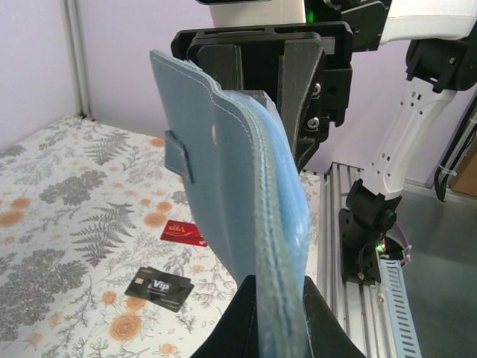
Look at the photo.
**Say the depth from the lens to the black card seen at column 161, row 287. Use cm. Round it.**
50 cm

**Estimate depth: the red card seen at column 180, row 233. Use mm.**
597 mm

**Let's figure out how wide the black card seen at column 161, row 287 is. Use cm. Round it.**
5 cm

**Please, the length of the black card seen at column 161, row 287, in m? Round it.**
0.09 m

